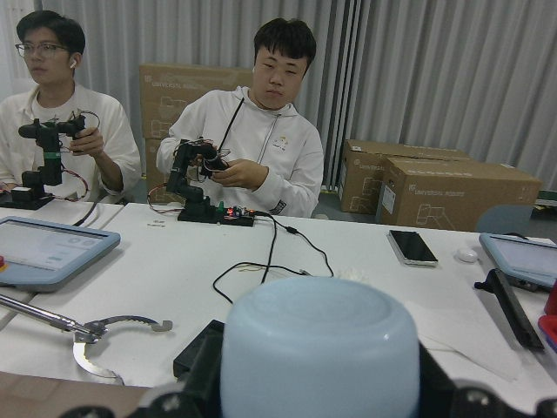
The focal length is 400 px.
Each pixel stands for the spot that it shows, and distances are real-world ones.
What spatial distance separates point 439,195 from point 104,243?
7.183 feet

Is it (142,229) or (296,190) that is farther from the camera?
(296,190)

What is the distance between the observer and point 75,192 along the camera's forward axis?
1.303m

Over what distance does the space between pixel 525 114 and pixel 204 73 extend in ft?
8.121

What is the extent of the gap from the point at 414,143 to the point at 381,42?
0.830m

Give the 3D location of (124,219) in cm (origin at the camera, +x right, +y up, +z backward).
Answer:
(-39.8, -2.8, -103.1)

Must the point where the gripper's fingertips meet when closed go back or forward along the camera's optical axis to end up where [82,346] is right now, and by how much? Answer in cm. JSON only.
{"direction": "forward", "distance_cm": 44.2}

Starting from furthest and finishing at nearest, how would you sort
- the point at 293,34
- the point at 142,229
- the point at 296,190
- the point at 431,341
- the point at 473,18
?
the point at 473,18 > the point at 296,190 > the point at 293,34 > the point at 142,229 > the point at 431,341

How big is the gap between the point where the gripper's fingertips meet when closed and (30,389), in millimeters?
434

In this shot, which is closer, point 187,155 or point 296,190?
point 187,155

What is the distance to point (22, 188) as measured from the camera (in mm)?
1045

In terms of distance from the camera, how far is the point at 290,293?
130 millimetres

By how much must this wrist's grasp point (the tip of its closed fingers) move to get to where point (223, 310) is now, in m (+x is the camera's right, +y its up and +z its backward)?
(-0.115, -0.125, -0.571)

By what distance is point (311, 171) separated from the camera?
4.681 feet

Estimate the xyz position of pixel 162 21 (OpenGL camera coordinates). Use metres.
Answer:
(-0.859, 1.367, -2.944)

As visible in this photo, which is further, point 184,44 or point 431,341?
point 184,44

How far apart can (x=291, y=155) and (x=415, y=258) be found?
0.613 meters

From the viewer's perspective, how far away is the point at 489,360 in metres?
0.663

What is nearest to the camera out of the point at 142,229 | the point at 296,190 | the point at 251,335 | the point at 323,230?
the point at 251,335

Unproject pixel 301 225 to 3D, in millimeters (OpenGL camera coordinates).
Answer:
(57, -45, -1086)

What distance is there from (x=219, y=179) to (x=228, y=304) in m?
0.528

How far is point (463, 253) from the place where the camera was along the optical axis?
98.2 cm

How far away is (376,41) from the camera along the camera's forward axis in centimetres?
299.3

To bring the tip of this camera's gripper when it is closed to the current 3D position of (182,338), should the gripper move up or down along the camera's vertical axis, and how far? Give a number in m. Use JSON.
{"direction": "down", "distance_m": 0.152}

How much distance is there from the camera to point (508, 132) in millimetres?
3227

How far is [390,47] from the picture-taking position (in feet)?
9.862

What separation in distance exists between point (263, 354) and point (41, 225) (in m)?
0.959
